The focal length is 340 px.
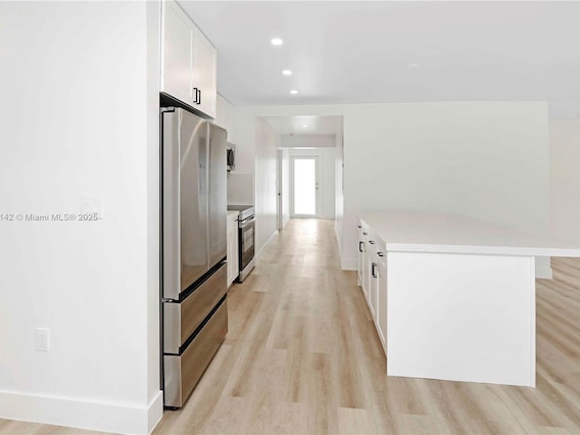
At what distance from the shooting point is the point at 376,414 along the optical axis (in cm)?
183

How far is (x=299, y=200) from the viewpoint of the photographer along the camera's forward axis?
11904 mm

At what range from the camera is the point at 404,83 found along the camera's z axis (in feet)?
12.2

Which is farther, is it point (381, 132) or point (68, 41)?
point (381, 132)

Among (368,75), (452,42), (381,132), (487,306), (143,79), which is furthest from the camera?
(381,132)

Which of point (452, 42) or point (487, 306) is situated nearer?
point (487, 306)

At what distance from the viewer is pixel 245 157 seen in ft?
16.8

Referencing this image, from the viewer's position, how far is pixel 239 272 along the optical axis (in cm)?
422

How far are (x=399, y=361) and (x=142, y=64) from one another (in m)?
2.22

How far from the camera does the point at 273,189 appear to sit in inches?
286

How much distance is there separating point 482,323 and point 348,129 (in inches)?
131

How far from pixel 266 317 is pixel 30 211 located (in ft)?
6.72

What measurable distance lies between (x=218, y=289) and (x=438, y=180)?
355cm

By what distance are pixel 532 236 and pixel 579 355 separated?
96 centimetres

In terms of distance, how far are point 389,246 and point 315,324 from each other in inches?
50.2

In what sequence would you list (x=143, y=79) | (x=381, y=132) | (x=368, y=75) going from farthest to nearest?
(x=381, y=132), (x=368, y=75), (x=143, y=79)

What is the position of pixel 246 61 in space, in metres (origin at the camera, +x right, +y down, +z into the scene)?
(-0.39, -1.39, 3.08)

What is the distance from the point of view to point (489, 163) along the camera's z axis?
4.62 metres

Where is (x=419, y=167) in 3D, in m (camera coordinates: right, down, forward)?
(1.78, -0.68, 4.72)

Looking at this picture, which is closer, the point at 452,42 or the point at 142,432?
the point at 142,432

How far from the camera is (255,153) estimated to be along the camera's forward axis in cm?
518

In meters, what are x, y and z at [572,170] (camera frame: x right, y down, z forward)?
(4.76, -0.80, 5.77)

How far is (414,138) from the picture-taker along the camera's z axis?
4.69m
